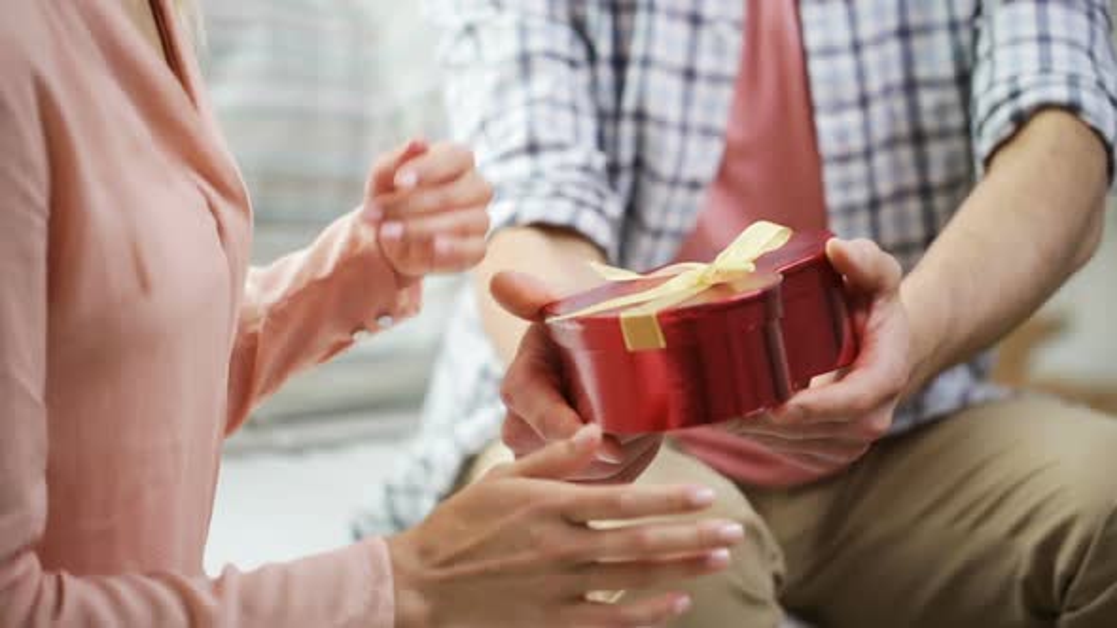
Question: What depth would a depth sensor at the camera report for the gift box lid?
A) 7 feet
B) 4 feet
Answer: B)

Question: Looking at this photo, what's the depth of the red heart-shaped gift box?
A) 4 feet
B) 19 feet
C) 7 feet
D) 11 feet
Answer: A)

